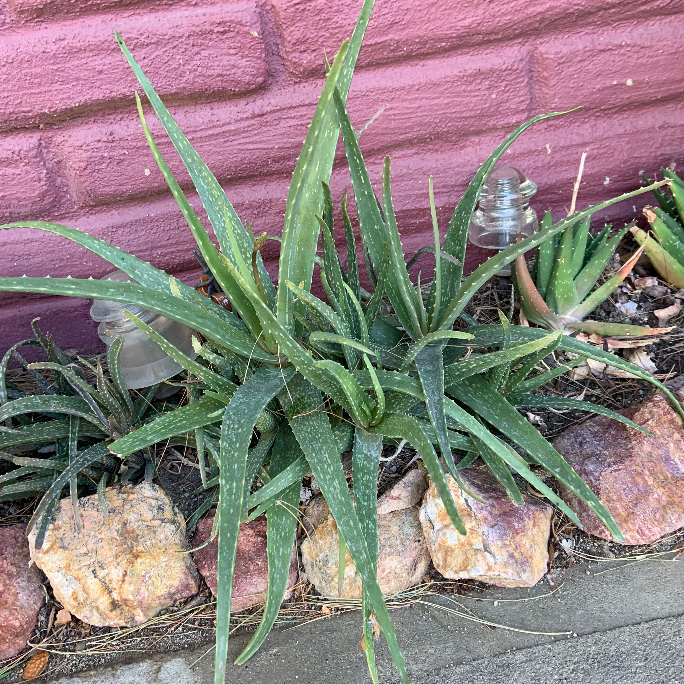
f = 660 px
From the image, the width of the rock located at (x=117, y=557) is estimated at 11.7 cm.
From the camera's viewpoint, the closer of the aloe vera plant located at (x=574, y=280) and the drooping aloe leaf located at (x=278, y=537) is the drooping aloe leaf.
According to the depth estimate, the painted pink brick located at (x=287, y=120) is 62.7 cm from the camera.
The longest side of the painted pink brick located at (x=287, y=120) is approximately 45.2 cm.
